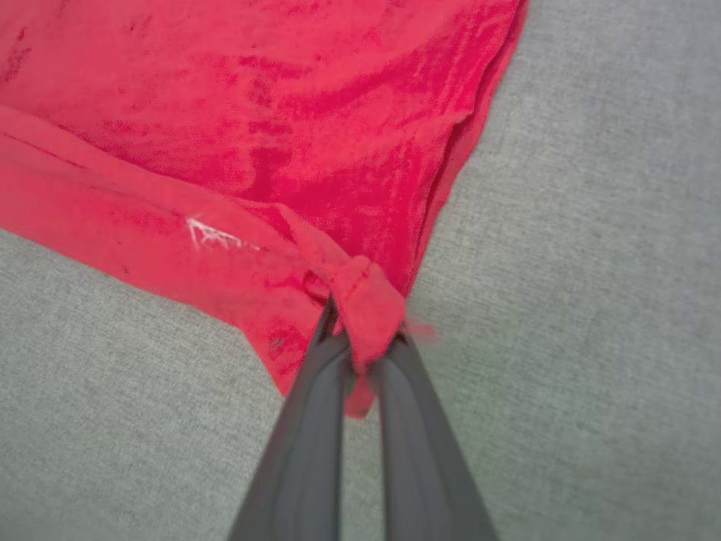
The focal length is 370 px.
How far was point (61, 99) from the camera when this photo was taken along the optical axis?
0.174 meters

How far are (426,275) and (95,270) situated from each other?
143mm

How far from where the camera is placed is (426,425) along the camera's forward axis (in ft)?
0.205

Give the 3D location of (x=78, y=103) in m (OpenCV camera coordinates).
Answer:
(-0.137, -0.081, 0.172)

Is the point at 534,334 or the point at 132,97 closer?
the point at 534,334

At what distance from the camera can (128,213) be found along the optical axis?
6.11 inches

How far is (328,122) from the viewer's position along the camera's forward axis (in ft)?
0.514

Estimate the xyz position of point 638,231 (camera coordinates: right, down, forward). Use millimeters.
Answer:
(107, -15, 141)

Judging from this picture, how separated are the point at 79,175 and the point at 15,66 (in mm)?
90

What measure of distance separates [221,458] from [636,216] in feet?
0.616

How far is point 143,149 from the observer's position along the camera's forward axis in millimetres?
165

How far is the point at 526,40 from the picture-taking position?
0.163 meters

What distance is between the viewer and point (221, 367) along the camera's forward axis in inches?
5.76

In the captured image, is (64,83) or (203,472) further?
(64,83)

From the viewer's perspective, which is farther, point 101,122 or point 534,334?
point 101,122

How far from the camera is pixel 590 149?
149 mm

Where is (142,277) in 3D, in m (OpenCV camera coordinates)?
(-0.092, 0.003, 0.153)

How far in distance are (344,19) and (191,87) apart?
0.252 ft

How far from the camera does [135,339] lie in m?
0.153

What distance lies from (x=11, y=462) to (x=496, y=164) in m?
0.249

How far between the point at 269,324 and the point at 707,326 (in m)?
0.163
